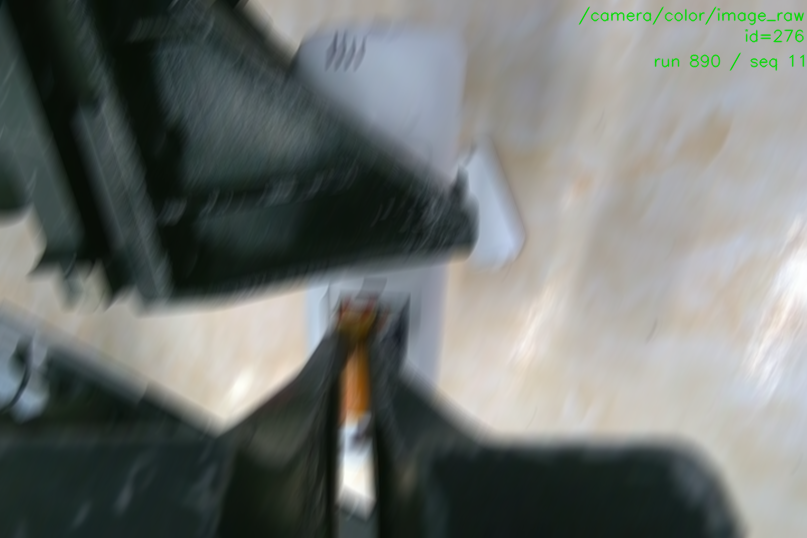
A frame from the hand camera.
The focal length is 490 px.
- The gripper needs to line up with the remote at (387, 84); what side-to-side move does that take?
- 9mm to the right, more or less.
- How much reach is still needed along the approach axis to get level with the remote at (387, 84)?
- Roughly 33mm.
